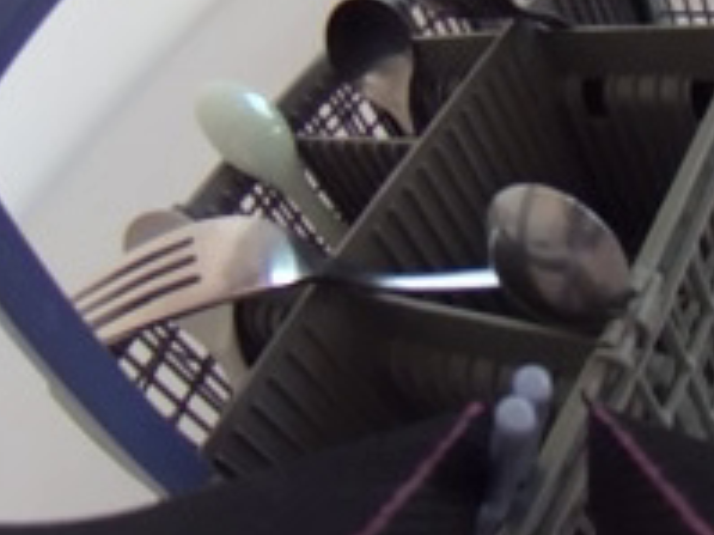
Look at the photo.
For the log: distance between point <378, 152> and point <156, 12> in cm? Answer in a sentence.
The vector from point <378, 152> to point <156, 12> has a length of 60.5 centimetres.

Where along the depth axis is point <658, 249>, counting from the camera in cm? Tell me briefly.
The photo places point <658, 249> at a depth of 14.3 centimetres.

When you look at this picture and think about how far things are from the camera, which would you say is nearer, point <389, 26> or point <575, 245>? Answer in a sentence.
Of the two, point <389, 26> and point <575, 245>, the one nearest the camera is point <575, 245>.

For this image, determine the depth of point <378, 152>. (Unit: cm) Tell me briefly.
The range from the camera to point <378, 152> is 22.8 centimetres.

